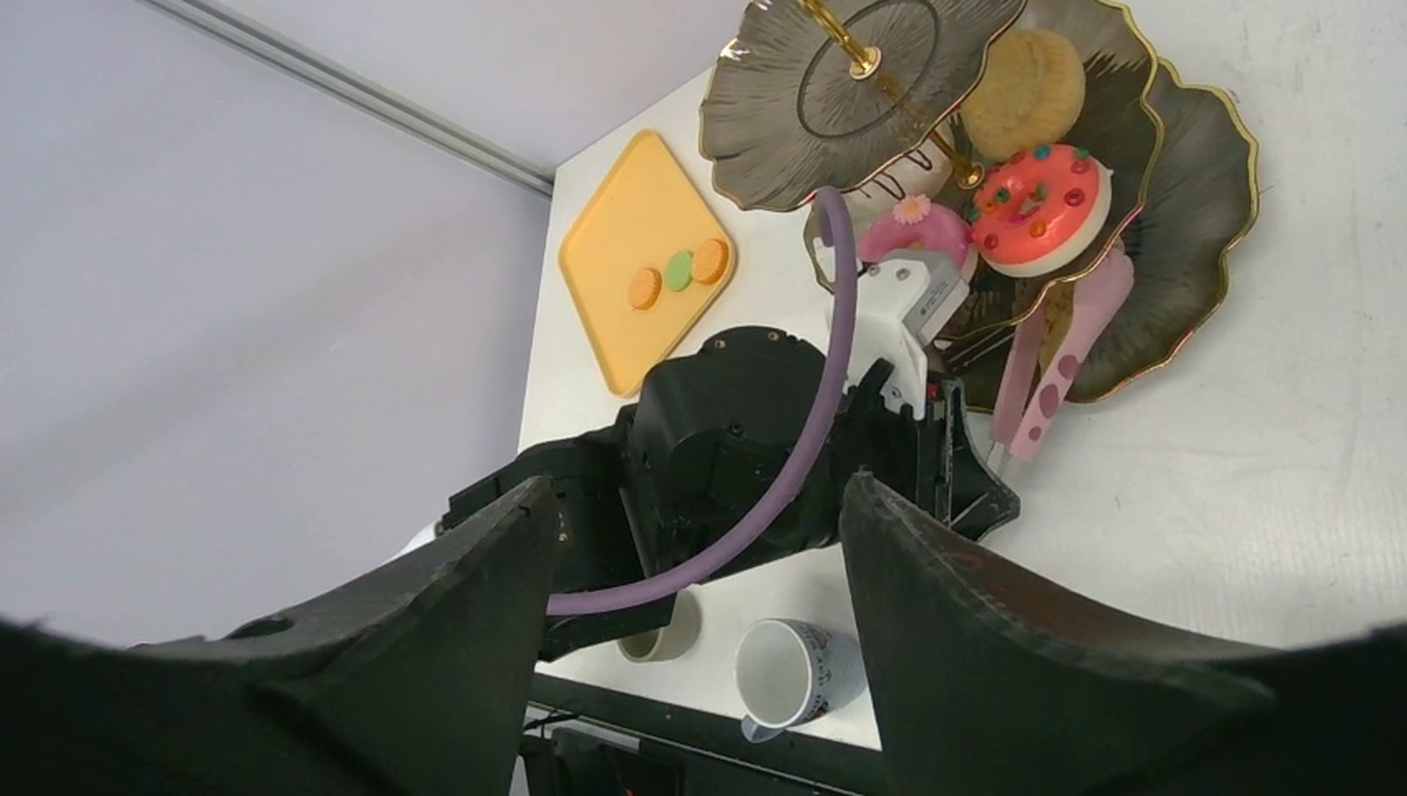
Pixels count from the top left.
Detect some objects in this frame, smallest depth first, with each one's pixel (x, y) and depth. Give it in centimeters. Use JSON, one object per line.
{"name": "red donut", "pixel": [1044, 206], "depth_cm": 34.3}
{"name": "white mug", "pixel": [788, 672], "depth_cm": 47.4}
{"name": "yellow tray", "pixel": [646, 257], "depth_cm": 84.2}

